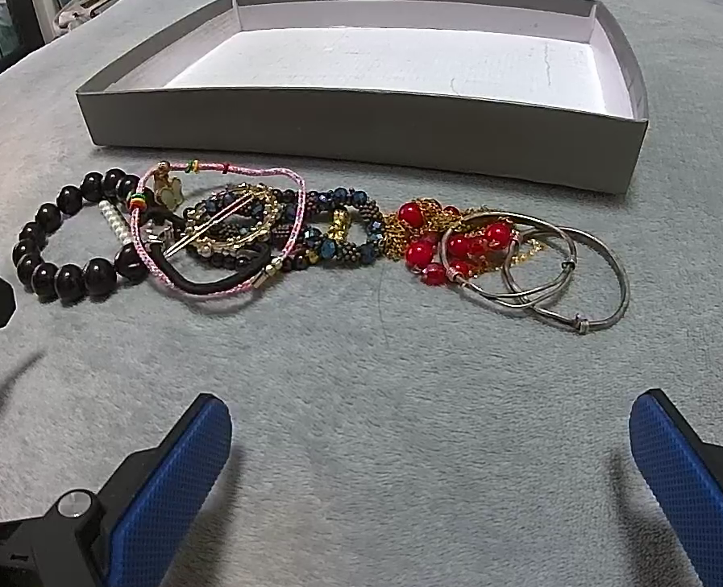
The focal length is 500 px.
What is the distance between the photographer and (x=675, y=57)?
0.302m

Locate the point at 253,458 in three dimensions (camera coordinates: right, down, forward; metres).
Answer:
(-0.031, 0.045, 0.130)

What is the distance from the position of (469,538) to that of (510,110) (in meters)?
0.150

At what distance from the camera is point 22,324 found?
17.1 cm

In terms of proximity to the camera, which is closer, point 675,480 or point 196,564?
point 675,480

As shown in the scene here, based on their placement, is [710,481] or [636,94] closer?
[710,481]

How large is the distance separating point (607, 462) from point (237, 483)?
0.327ft

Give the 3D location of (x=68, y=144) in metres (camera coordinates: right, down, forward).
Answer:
(-0.195, -0.092, 0.273)

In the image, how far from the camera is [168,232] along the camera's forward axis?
0.183 m

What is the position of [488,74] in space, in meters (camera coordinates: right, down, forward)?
(0.074, -0.131, 0.269)

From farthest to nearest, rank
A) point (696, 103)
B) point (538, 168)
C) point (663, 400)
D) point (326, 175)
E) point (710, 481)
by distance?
point (696, 103)
point (326, 175)
point (538, 168)
point (663, 400)
point (710, 481)

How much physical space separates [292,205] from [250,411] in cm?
8.6

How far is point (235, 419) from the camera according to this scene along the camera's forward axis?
138 mm

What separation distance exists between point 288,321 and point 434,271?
0.170 ft

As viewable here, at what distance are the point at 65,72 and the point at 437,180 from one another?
1.263 ft

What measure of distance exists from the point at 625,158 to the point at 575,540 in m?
0.145

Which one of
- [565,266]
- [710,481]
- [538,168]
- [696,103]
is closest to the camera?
[710,481]

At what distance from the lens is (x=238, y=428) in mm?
136

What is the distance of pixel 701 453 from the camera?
0.243 feet

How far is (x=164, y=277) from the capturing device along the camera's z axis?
166mm

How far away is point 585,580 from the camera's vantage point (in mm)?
96

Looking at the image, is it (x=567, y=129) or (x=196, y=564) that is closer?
(x=196, y=564)

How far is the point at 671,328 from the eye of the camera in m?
0.142
